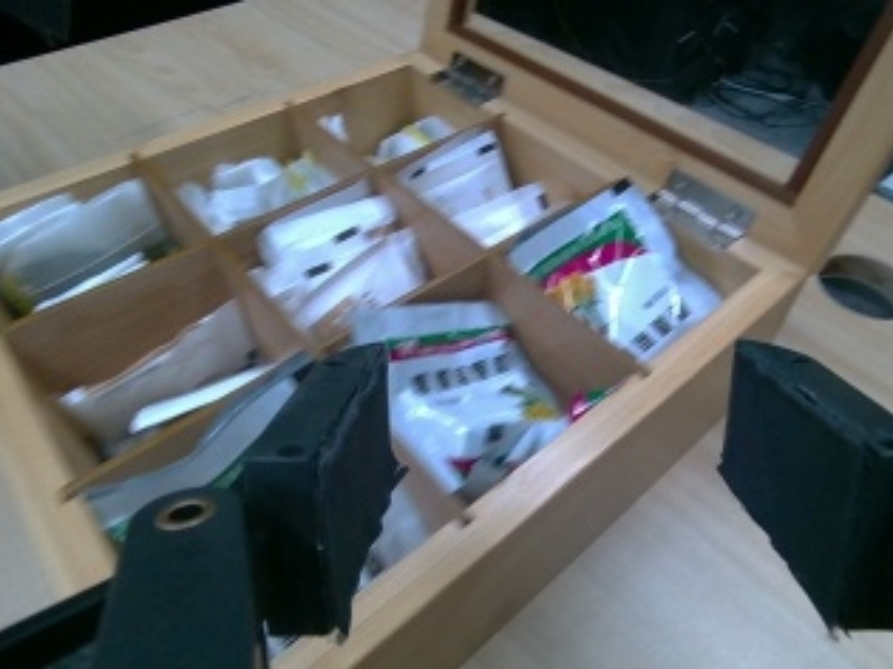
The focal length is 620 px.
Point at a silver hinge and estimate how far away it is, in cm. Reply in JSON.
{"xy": [693, 205], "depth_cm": 23.8}
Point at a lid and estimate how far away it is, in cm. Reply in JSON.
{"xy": [647, 131], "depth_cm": 24.7}
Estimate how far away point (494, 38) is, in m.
0.295
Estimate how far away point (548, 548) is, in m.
0.185
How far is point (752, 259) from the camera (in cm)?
21.9
